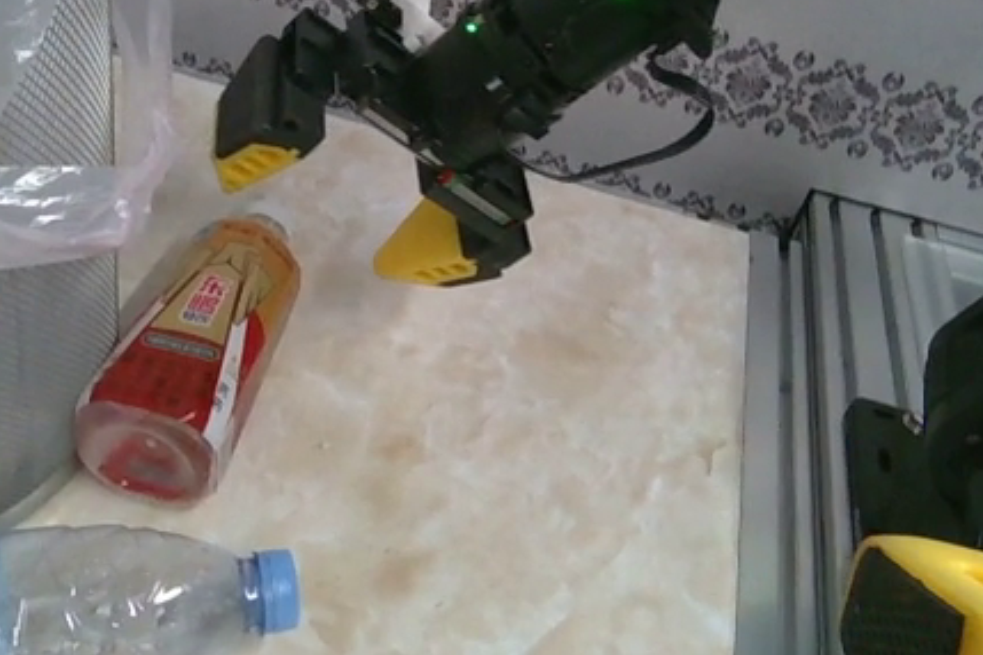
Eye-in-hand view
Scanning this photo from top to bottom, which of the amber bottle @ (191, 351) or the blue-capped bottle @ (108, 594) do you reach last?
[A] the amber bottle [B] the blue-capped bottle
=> B
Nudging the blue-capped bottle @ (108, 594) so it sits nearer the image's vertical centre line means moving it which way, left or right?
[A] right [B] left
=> A
